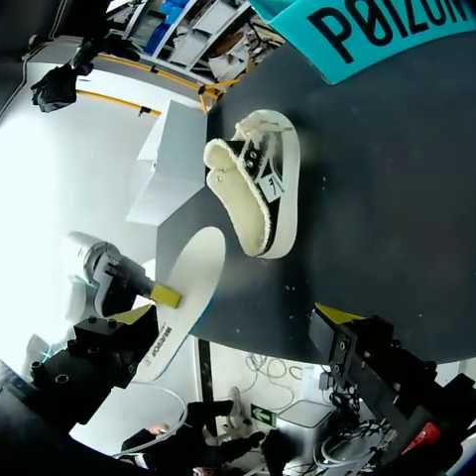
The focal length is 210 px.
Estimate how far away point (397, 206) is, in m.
0.180
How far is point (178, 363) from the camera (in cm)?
154.5
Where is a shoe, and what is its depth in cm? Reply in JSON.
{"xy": [255, 166], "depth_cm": 26.3}
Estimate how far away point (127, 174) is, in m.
1.579
